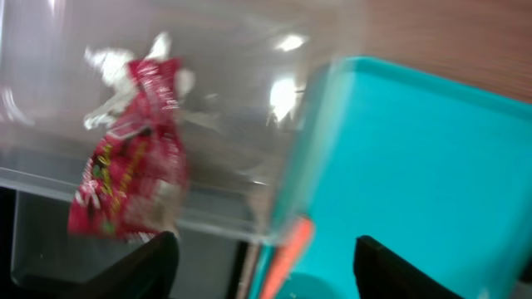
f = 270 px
Query: What is the fingertip distance to the carrot located at (x=283, y=262) in centimeters? No need to be exact.
Result: The carrot located at (x=283, y=262) is located 23 cm from the end effector's fingertips.
Query: What is the fingertip distance to the red-and-silver snack wrapper located at (x=129, y=166) in centimeters? No need to be exact.
Result: The red-and-silver snack wrapper located at (x=129, y=166) is located 15 cm from the end effector's fingertips.
Query: What is the fingertip distance to the teal tray located at (x=416, y=142) in centimeters? No need to be exact.
Result: The teal tray located at (x=416, y=142) is located 27 cm from the end effector's fingertips.
